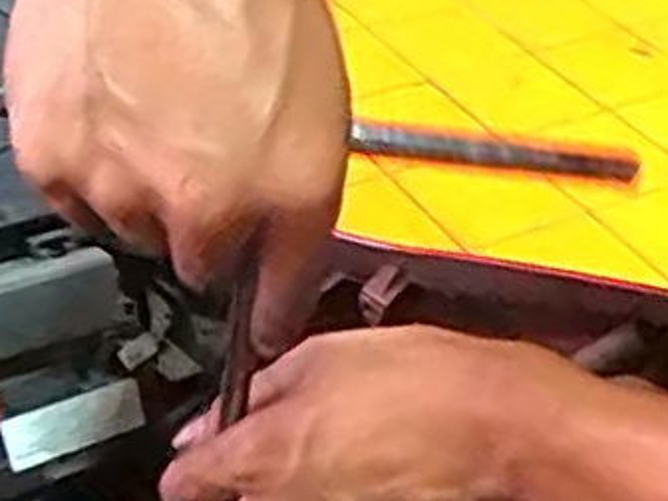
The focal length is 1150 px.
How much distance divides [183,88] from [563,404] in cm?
14.2

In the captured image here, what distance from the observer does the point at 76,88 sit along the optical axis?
0.914 ft

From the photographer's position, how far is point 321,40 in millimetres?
292

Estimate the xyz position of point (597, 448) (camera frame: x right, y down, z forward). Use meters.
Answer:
(0.070, 0.054, 0.316)

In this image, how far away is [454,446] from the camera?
0.362 meters

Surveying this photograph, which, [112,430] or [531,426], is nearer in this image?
[531,426]

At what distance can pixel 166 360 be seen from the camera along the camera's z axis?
62.4 centimetres

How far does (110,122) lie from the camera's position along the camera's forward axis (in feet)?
0.909

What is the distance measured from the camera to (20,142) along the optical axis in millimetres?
285

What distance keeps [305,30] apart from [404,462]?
0.488 ft

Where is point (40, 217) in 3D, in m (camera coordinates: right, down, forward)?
(-0.160, -0.018, 0.613)

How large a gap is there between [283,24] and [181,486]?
0.192 metres

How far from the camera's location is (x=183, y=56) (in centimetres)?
27.9

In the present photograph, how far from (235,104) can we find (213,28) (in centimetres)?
1.9

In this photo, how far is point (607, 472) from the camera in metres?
0.313

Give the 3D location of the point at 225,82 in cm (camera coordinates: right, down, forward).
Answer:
(-2.7, -4.1, 27.9)

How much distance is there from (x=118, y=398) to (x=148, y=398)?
0.74 inches

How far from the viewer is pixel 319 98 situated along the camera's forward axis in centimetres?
28.8

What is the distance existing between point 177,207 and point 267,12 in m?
0.053
